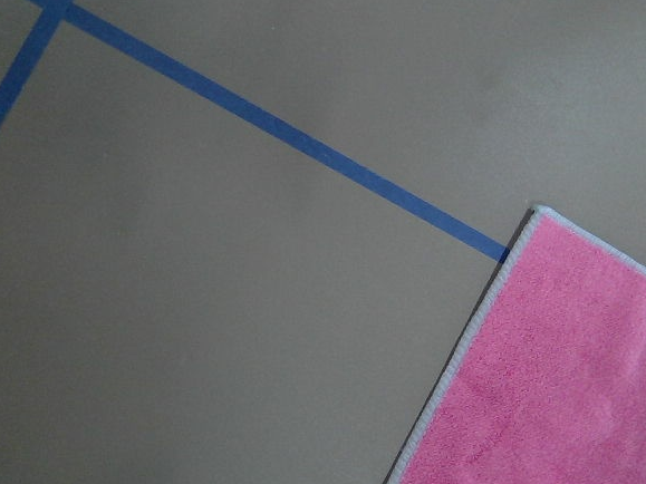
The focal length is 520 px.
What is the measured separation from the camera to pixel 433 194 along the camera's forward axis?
30.4 centimetres

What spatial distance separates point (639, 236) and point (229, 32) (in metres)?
0.281

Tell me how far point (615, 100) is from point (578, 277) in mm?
113

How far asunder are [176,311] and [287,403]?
0.080m

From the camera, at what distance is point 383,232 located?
0.299 meters

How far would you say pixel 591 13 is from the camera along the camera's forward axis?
0.318 m

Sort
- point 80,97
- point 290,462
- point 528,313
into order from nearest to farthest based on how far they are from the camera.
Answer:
point 80,97 → point 290,462 → point 528,313

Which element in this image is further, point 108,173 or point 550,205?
point 550,205

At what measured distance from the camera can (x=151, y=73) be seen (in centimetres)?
27.7

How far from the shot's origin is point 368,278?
29.9 cm

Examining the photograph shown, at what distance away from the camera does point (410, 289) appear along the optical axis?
30.3cm

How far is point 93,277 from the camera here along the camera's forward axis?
10.81 inches

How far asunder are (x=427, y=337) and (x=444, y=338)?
0.035 ft

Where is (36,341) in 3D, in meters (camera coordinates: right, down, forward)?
(-0.149, 0.052, 0.271)

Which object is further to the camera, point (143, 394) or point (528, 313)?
point (528, 313)

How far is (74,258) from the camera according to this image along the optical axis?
27.3cm

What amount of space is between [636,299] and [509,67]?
16.9 cm

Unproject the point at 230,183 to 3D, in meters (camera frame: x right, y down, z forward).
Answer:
(-0.051, -0.032, 0.285)

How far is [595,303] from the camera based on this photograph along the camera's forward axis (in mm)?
323

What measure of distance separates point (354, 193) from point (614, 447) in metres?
0.235

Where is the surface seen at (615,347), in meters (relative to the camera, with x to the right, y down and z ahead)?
(0.187, 0.067, 0.326)

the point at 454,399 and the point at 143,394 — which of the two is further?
the point at 454,399

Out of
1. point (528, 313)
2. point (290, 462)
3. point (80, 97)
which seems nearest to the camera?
point (80, 97)
